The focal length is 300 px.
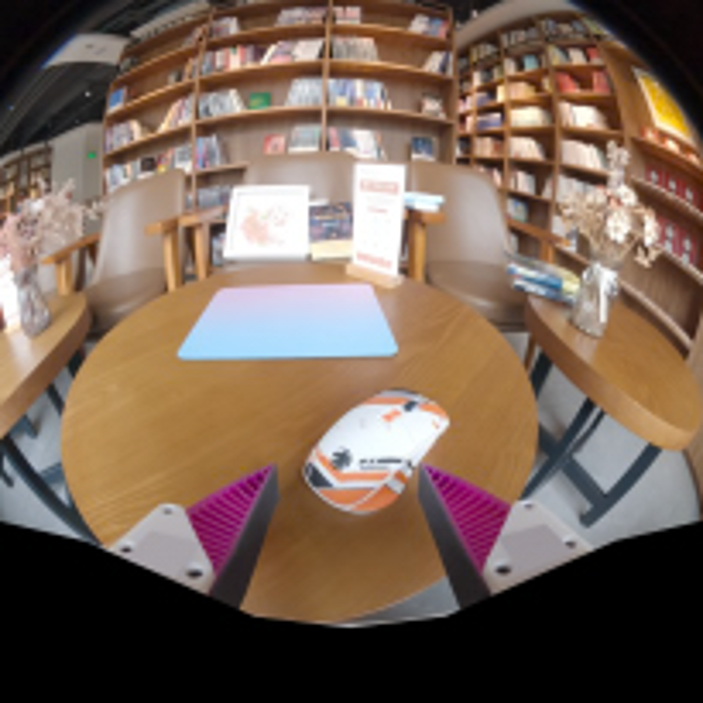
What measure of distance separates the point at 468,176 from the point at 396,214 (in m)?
0.888

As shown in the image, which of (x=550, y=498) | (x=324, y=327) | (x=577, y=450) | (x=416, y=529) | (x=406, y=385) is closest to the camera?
(x=416, y=529)

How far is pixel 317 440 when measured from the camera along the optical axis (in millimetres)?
234

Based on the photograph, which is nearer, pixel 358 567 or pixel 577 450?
pixel 358 567

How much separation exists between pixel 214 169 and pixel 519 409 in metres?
2.079

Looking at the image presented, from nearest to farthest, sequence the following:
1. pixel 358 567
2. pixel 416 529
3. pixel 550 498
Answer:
pixel 358 567
pixel 416 529
pixel 550 498

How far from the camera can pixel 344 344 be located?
13.70 inches

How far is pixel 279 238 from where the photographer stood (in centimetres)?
96.1

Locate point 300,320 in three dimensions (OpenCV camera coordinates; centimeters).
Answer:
(-6.8, -4.1, 39.1)

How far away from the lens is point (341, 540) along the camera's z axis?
0.165 meters

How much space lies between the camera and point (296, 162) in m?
0.984

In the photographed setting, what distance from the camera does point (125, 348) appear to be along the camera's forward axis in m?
0.324

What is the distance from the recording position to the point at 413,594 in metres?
0.132

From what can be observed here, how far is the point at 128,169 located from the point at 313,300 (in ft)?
7.300

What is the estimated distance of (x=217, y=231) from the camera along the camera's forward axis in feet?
6.261

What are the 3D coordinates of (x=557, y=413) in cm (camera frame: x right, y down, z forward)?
(78.5, 23.2, 92.9)

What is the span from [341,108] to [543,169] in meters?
1.968

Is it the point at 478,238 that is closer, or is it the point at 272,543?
the point at 272,543

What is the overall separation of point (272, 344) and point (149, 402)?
15.7 centimetres

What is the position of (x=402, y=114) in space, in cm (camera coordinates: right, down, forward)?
(33.7, -154.9, 147.6)

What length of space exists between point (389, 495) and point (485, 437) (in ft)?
0.351

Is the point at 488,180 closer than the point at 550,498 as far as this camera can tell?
No

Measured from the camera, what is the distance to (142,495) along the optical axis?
0.548 feet
